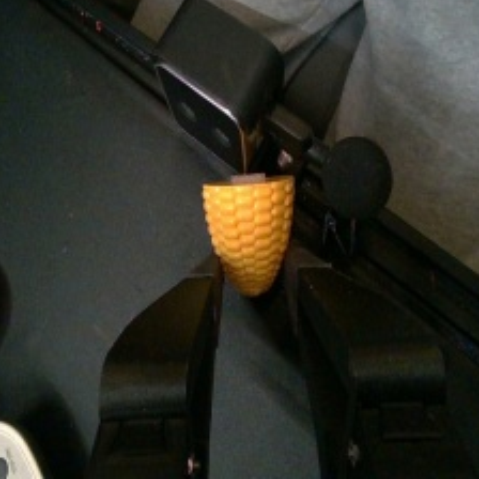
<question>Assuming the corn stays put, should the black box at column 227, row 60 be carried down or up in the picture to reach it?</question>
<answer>down</answer>
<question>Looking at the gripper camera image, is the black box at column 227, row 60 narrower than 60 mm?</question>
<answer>yes</answer>
